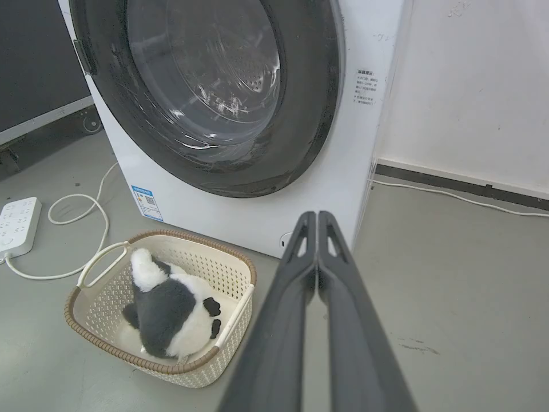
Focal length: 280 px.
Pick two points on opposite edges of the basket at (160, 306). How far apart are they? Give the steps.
Real span ≈ 25.7 cm
Opposite edges: (131, 364), (196, 236)
Span in the image = √((196 − 131)² + (364 − 236)²) = 144 px
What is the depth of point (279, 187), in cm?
50.6
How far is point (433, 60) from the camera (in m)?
0.816
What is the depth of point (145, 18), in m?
0.481
